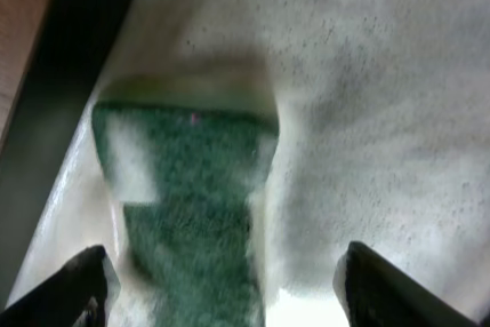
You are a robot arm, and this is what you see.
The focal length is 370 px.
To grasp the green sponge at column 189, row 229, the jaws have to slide left.
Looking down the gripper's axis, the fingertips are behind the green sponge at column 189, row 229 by 0.016 metres.
